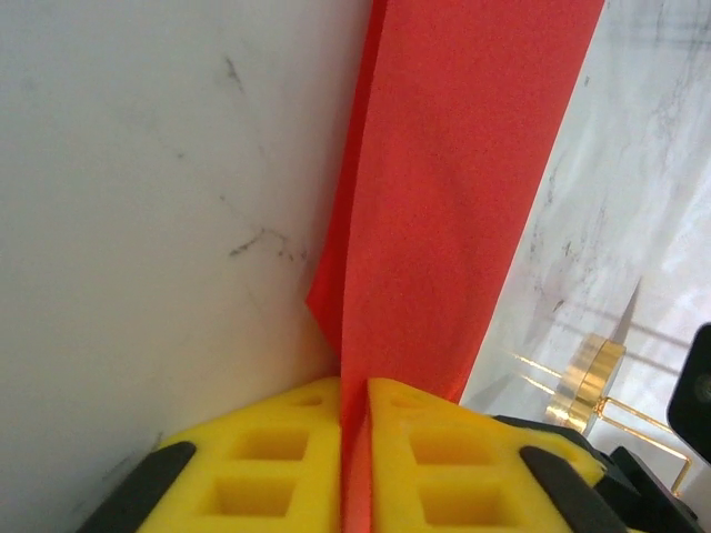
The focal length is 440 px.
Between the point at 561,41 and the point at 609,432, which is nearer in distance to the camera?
the point at 561,41

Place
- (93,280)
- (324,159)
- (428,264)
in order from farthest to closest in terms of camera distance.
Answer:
(428,264) → (324,159) → (93,280)

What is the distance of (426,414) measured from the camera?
0.073 m

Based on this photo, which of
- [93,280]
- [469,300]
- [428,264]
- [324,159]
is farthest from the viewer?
[469,300]

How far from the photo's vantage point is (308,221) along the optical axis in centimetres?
7.0

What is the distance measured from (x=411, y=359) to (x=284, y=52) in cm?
7.9

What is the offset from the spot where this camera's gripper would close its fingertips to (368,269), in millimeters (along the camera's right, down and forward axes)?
(2, -29, -10)

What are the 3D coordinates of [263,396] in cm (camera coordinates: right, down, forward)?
(-1.6, 2.3, 7.7)

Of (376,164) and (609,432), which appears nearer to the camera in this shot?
(376,164)

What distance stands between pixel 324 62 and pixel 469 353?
109 mm

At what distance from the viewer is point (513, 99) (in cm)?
10.7

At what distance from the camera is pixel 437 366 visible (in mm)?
126

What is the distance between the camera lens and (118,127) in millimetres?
45

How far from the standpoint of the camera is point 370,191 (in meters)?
0.077

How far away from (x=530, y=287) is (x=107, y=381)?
16.5 centimetres

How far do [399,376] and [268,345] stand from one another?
0.047 meters

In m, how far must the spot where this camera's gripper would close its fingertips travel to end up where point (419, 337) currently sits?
0.025

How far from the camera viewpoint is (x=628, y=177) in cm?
26.0

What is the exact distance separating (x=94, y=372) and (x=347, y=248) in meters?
0.042

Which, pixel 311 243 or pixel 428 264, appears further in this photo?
pixel 428 264

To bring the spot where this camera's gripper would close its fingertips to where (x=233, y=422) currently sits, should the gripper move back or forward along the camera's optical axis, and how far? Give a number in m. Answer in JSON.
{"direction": "back", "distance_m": 0.025}

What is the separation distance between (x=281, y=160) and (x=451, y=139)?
0.144ft

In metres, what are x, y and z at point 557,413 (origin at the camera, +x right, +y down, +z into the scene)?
(0.190, 0.139, 0.404)

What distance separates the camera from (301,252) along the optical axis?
0.071m

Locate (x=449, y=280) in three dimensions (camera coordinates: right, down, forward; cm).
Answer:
(2.5, 0.4, 11.2)

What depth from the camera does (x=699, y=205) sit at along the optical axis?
583 millimetres

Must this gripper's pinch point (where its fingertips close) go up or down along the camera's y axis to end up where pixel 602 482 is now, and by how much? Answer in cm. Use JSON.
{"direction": "down", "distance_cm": 4.3}
